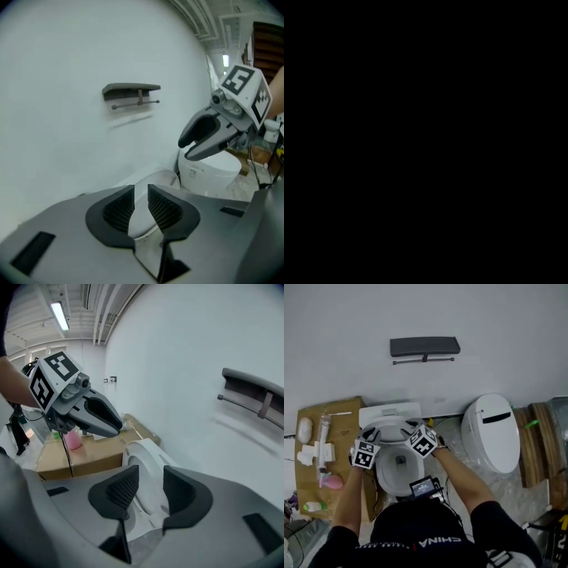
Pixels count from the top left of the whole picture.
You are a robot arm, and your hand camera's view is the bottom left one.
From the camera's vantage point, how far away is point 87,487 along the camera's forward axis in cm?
4.3

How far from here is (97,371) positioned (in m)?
2.940

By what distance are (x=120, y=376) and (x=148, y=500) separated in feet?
4.761

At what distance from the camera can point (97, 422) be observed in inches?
5.63

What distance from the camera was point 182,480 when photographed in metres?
0.065

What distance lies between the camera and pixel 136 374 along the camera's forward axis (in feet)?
2.479

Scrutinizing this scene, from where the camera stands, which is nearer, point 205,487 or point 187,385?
point 205,487

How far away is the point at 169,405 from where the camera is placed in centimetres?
46.6

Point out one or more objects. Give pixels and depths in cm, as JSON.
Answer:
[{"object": "lid", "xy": [142, 467], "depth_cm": 30.2}]

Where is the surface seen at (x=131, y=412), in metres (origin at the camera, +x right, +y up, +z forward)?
(-0.129, 0.160, 0.984)

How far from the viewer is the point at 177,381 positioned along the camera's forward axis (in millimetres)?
386

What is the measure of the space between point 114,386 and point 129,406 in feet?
3.082

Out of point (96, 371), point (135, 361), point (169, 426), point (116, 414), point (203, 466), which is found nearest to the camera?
point (116, 414)

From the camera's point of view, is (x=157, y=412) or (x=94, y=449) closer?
(x=94, y=449)

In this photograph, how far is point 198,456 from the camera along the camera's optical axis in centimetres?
34.9

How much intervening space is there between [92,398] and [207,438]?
1.428 ft

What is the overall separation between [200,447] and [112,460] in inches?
18.59

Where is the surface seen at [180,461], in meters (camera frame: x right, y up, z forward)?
(0.232, -0.219, 0.450)
